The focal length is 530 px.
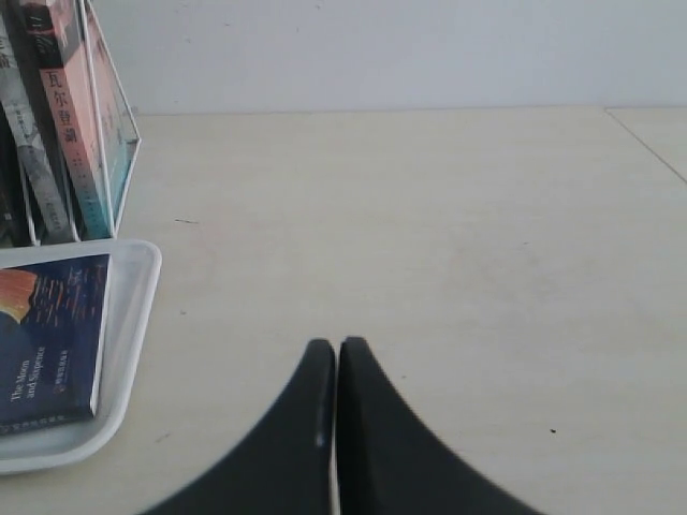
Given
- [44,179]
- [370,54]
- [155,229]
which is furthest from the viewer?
[370,54]

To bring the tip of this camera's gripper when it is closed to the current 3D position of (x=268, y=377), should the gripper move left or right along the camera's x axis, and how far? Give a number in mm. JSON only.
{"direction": "left", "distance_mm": 45}

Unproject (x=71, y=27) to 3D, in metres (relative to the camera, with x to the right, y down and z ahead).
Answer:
(-0.190, -0.146, 0.375)

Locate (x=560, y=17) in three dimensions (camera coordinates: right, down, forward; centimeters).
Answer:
(25.1, -25.0, 61.2)

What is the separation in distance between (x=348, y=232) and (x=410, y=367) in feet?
0.50

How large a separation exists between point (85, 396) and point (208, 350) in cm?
7.6

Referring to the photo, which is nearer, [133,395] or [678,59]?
[133,395]

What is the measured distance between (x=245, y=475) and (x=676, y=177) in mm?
586

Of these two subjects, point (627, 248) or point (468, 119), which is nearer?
point (627, 248)

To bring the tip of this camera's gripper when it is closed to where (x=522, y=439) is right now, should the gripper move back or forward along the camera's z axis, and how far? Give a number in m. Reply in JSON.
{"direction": "forward", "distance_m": 0.175}

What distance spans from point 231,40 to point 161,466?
1.562ft

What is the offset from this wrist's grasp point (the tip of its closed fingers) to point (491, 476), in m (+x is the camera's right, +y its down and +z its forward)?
(0.078, 0.094, 0.158)

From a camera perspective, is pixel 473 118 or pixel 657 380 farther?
pixel 473 118

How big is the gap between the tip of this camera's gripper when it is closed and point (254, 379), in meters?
0.22

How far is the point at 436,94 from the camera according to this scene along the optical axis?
66.0 centimetres

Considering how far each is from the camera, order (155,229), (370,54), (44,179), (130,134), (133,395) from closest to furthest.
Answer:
1. (133,395)
2. (44,179)
3. (155,229)
4. (130,134)
5. (370,54)

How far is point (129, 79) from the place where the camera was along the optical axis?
2.068 ft

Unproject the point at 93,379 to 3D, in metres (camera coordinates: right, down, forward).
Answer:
(-0.144, 0.084, 0.311)

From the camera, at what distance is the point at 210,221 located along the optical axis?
46.9 cm

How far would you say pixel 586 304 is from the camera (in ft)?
1.26

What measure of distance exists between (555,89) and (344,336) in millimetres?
475

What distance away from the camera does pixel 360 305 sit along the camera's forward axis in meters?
0.38

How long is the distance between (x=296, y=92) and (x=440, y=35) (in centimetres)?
18.2

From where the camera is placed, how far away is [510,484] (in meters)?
0.28

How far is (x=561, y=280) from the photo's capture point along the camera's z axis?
0.41 meters

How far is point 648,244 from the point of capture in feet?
1.45

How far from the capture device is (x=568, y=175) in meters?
0.54
